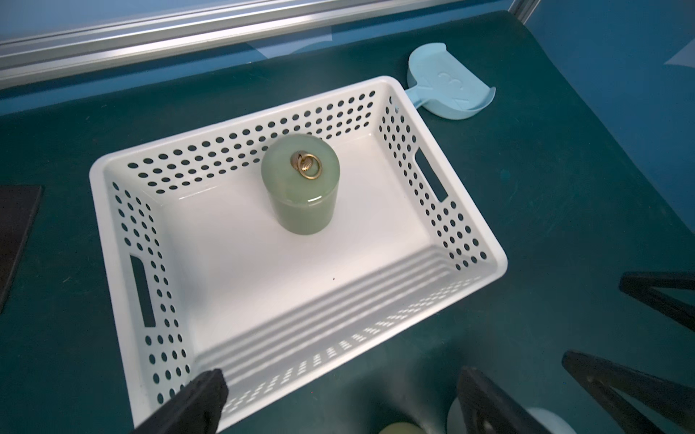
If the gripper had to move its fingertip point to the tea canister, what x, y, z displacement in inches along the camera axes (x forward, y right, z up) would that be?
(5.3, -1.6, 3.7)
